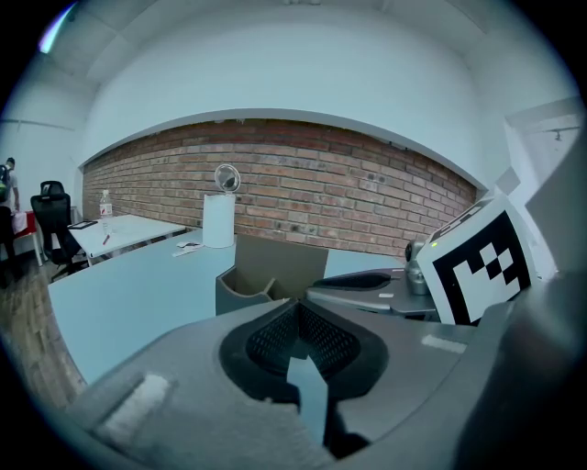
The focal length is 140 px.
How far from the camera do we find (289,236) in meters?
0.740

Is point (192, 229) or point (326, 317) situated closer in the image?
point (326, 317)

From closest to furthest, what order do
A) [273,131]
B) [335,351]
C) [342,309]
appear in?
[335,351]
[342,309]
[273,131]

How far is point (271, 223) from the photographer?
732 millimetres

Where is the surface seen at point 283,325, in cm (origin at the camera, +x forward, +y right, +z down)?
(8.3, -0.7, 6.2)

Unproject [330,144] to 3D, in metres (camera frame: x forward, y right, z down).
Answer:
(0.638, 0.188, -0.469)

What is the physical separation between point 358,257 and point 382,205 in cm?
32.6

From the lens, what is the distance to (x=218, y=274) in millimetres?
354

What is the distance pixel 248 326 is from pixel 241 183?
755 millimetres

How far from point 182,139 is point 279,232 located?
893mm

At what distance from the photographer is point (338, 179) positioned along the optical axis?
673mm

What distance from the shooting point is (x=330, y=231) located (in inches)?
28.58

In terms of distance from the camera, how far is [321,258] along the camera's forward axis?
206 millimetres

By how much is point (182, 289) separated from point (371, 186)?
34.81 inches

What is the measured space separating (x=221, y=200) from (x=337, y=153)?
607 millimetres

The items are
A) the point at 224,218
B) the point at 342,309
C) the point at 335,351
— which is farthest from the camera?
the point at 224,218

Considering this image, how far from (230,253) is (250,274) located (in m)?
0.318

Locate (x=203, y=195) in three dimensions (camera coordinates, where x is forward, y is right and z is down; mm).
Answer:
(717, -540, -232)

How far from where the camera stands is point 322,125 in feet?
2.022

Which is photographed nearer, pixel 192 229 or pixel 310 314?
pixel 310 314

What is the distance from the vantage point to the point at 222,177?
1.818ft

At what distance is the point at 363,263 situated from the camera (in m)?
0.578

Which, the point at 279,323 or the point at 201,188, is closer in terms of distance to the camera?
the point at 279,323
